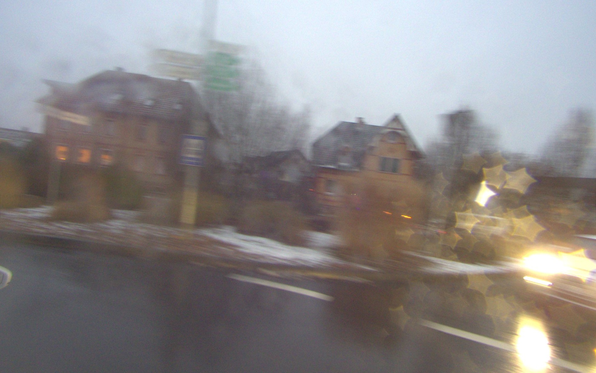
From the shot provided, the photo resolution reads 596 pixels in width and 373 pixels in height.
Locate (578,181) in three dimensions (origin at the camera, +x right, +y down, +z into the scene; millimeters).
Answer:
(12014, -546, 13190)

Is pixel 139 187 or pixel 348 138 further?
pixel 348 138

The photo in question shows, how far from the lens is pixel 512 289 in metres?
6.50

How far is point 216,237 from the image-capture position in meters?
7.44

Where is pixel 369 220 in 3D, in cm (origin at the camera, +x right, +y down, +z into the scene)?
(164, 58, 714)

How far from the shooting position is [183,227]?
8201 millimetres

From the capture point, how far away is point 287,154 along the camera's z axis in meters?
13.5

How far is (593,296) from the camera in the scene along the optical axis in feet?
16.9

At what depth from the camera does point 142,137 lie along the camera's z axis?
30876 millimetres

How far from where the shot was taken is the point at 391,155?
30256mm

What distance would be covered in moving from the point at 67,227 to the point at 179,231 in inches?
88.5

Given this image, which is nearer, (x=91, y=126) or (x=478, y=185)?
(x=91, y=126)

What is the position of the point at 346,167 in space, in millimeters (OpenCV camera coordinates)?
(4643, -2561, 30082)

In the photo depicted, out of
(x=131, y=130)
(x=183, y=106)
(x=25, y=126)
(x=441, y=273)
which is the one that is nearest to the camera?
(x=441, y=273)

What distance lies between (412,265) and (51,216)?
8476 mm

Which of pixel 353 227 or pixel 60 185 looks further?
pixel 60 185

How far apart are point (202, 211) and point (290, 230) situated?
2.92 meters

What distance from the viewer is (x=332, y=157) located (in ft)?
101

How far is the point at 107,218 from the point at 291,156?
25.3 ft

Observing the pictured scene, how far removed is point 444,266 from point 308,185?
24.2ft

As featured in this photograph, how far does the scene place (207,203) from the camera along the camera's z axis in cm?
916

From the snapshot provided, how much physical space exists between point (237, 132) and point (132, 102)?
82.1 ft

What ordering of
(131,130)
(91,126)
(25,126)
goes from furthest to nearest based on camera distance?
(131,130) > (91,126) > (25,126)
